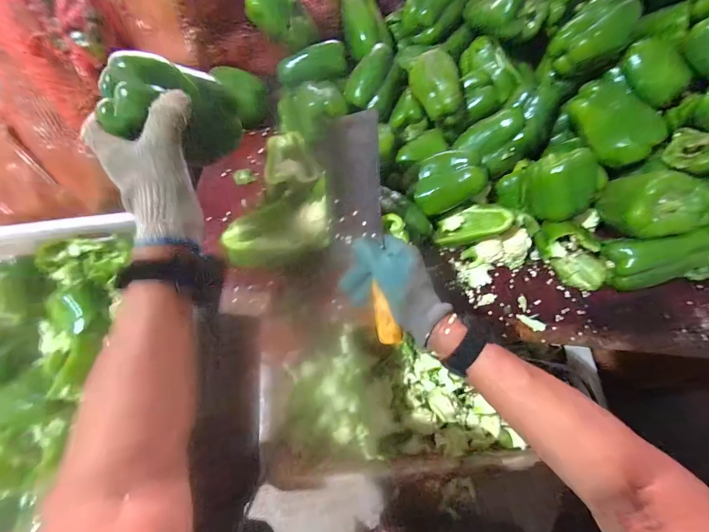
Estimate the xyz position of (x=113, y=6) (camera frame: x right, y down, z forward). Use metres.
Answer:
(-0.368, -0.395, 0.475)

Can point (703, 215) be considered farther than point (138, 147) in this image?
Yes

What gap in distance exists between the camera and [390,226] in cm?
37.1

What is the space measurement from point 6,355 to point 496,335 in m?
0.755

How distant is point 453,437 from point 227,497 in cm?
33.6

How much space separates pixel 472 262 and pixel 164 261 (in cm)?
38.0

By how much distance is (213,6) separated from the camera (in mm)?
462

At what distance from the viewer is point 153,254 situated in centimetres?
26.7

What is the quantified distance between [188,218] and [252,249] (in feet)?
0.463

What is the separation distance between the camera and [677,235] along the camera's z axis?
381 mm

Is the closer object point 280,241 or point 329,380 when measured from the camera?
point 280,241

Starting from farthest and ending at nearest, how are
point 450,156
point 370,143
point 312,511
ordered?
point 312,511 → point 450,156 → point 370,143

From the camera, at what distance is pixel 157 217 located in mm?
271

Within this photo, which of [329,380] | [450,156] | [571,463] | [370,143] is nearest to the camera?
[571,463]

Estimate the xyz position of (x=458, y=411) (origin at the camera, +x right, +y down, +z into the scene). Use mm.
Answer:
(172, 241, 513)

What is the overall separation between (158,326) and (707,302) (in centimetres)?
69.6

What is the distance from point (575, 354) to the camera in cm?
50.4

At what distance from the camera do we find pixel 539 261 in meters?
0.452

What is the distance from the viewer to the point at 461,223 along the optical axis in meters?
0.443

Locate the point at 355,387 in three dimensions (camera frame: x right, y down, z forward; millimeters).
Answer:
(2, 210, 537)

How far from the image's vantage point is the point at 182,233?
28.8 centimetres

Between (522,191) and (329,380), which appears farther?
(329,380)

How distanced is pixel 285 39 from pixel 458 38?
0.281 m
